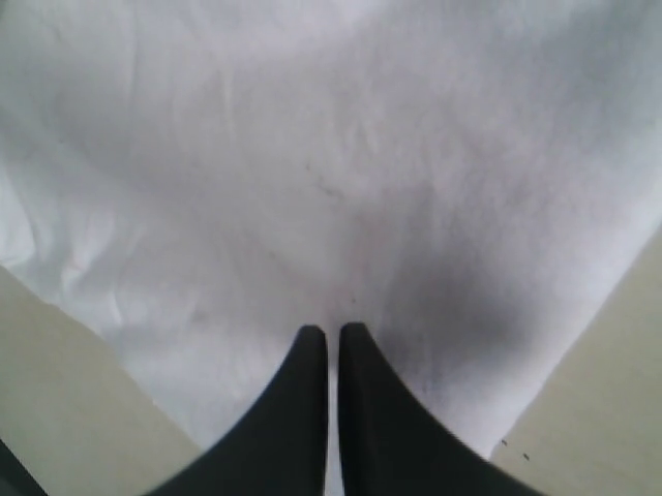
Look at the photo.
The surface at (527,56) has a depth from the camera of 14cm.
The surface at (347,312) has a depth from the camera of 18cm.
The surface at (389,155) has a depth from the camera of 16cm.
The surface at (34,252) has a depth from the camera of 28cm.
The surface at (300,145) has a depth from the camera of 18cm.
The surface at (520,27) has a depth from the camera of 14cm.
